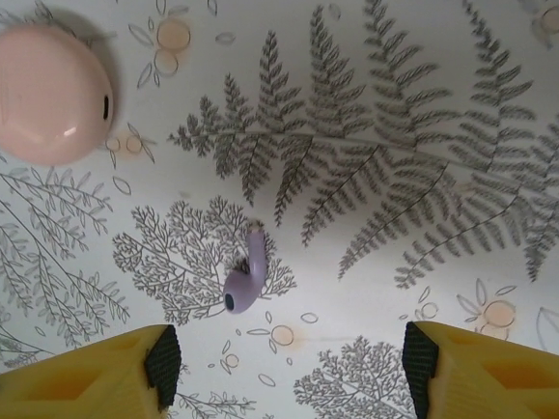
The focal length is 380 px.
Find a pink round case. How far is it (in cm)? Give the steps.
Pixel: (41, 93)
Opposite edges: (44, 25), (44, 164)
Size in pixels = 164 - 25 = 139 px
Physical size: about 4.9 cm
Distance from the camera = focal length * physical size / size in pixels = 380 * 4.9 / 139 = 13.4 cm
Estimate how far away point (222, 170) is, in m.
0.142
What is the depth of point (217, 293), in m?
0.152
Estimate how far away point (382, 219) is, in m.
0.136
